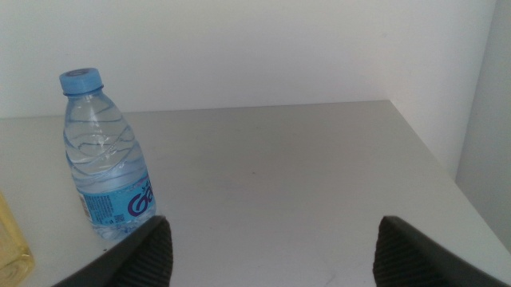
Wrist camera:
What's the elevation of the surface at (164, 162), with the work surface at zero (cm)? Its height is 0.0 centimeters.
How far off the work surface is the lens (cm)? The camera is at 25.4 centimeters.
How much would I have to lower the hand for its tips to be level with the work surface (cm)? The tips are 16.9 centimeters up.
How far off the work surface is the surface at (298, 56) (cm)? It's 8.7 centimeters up.
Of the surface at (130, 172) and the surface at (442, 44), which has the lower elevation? The surface at (130, 172) is lower.
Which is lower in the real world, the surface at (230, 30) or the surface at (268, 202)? The surface at (268, 202) is lower.
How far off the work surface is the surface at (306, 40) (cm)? It's 11.4 centimeters up.
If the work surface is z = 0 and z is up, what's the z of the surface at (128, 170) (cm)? Its height is 8.0 centimeters.
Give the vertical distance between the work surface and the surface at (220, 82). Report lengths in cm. It's 4.6 centimeters up.
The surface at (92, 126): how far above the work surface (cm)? It's 12.8 centimeters up.
